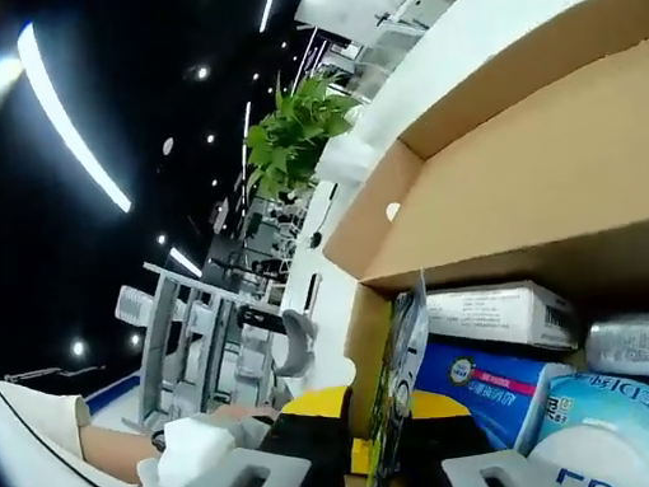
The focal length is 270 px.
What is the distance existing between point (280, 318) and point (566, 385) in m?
0.90

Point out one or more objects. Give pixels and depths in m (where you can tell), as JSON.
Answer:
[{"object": "blue box", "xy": [484, 385], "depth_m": 0.097}, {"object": "white carton", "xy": [496, 315], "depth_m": 0.100}, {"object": "lid", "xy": [572, 150], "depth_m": 0.073}, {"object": "blue wipes pack", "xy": [643, 468]}]

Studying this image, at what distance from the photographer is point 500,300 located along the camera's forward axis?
0.10 m

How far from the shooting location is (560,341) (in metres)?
0.09

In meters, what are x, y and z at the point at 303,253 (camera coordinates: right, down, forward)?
(-0.103, 0.049, 1.321)

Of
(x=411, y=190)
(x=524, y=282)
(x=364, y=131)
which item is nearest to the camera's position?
(x=524, y=282)

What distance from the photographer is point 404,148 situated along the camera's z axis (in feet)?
0.85

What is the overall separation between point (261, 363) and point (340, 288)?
185.9 centimetres

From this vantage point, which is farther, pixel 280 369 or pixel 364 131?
pixel 364 131

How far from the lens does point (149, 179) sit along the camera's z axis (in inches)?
105.26

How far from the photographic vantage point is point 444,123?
20.9 centimetres

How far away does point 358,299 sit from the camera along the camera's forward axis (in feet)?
0.68

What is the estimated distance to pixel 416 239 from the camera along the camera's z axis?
0.539 feet

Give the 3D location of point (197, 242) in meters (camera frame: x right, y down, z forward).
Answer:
(-2.171, -0.065, 4.231)

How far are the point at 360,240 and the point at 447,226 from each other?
9.4 centimetres

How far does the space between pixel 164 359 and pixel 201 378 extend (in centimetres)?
58.4

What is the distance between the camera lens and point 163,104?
7.859ft

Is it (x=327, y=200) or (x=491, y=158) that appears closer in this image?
(x=491, y=158)
